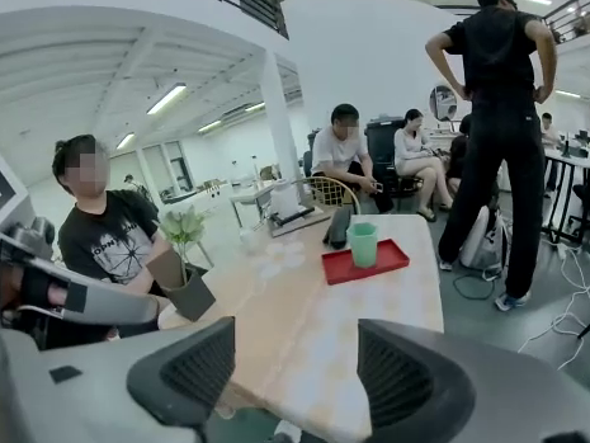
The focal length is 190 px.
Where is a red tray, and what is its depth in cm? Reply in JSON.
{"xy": [338, 263], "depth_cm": 46.6}
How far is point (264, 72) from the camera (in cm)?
221.5
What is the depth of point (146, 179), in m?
4.135
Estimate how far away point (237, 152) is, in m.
4.873
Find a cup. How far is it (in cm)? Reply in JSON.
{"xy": [363, 238], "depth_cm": 39.3}
